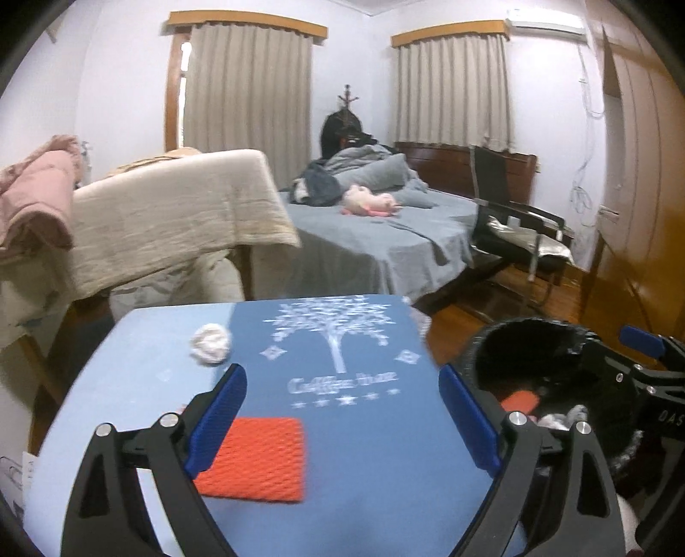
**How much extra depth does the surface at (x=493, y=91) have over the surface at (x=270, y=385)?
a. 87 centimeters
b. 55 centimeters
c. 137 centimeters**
c

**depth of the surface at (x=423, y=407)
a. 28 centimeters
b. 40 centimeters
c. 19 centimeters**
a

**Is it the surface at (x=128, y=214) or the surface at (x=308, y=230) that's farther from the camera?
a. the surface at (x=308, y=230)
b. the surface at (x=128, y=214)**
a

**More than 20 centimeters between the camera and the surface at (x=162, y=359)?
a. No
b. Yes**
b

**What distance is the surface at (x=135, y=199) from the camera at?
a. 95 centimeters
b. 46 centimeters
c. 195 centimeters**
b

